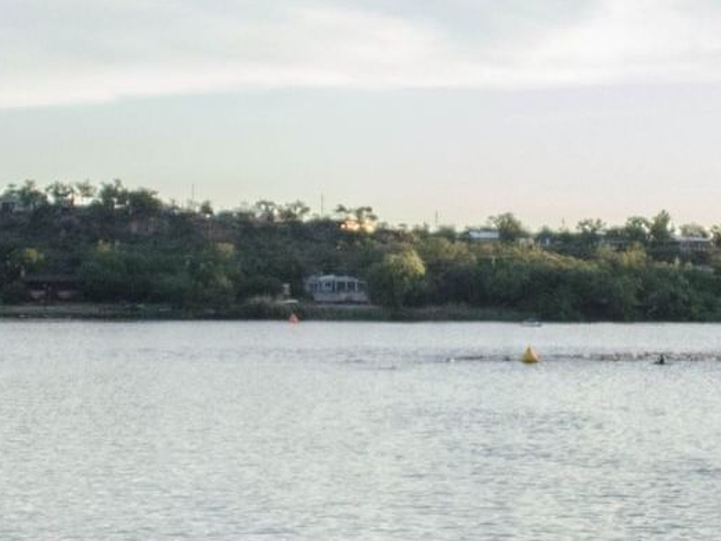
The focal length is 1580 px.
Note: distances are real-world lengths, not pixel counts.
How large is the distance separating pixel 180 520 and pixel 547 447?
1089 inches

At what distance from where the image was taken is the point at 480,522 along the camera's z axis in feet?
158

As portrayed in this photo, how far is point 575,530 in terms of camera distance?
4668 cm

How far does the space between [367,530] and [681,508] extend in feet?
40.4

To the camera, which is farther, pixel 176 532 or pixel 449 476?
pixel 449 476

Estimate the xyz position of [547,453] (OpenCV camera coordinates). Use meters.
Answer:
(8.26, 8.08, 69.94)

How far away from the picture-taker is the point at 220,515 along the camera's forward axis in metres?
49.6

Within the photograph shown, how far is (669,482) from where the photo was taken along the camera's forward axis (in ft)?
198

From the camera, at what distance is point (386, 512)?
166ft

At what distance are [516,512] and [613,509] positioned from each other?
338cm

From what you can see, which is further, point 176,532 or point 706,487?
point 706,487

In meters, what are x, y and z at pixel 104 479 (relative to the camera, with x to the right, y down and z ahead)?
(-9.61, 7.85, 59.31)

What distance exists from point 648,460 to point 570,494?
1382 centimetres

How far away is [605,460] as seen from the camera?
67.3 m

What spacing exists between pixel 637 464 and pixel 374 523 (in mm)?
21164

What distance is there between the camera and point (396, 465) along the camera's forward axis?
6472 centimetres

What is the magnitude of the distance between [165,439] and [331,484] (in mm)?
18734

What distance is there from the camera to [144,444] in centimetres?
7244

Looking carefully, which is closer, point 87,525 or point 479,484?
point 87,525

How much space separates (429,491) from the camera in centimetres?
5585

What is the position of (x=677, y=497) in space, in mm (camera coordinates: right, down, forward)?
(11157, 7992, 55696)
